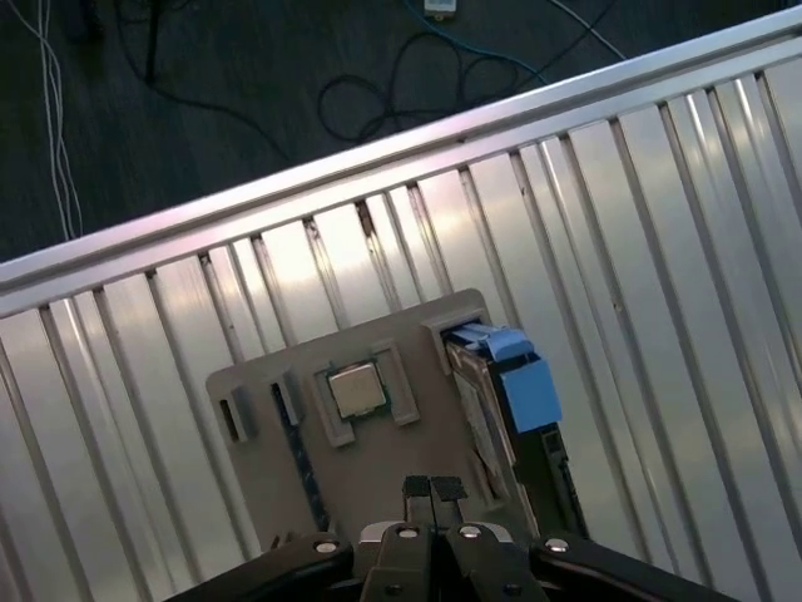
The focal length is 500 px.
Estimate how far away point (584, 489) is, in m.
0.369
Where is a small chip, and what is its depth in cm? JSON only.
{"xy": [357, 391], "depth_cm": 34.2}
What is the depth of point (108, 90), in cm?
116.8
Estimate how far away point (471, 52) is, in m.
1.206
